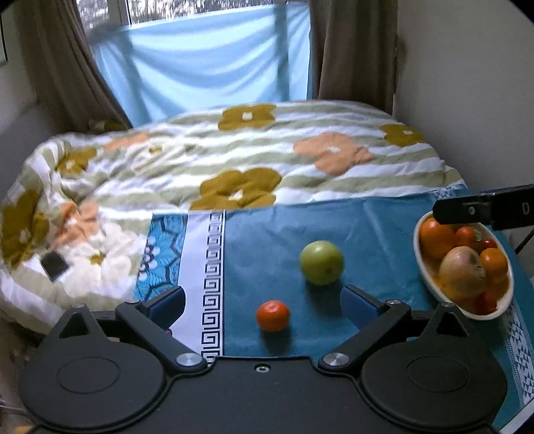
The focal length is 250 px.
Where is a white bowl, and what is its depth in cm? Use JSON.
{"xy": [427, 216], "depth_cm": 32.3}
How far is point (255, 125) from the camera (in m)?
1.02
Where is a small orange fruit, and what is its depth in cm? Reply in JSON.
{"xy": [273, 314], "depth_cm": 25.5}
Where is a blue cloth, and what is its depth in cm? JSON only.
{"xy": [162, 69], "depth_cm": 117.5}
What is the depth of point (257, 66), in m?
1.27
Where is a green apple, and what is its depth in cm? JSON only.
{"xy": [321, 259], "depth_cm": 27.8}
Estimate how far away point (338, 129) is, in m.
0.95
